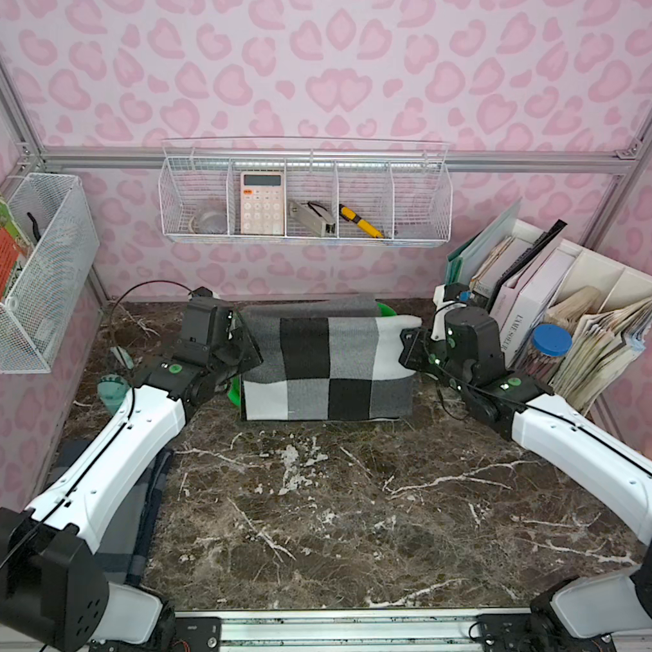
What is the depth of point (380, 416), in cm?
90.2
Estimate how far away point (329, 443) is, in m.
0.971
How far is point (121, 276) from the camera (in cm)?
122.1
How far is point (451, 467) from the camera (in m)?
0.939
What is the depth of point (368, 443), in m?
0.971
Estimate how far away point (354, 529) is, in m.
0.863
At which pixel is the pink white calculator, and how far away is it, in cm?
(256, 217), 97.0 cm
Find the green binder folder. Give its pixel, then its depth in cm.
(468, 256), 86.0 cm
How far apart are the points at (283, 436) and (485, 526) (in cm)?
41.2
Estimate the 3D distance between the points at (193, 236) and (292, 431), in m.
0.450
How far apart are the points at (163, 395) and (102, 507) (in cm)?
13.6
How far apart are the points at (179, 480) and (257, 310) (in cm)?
37.5
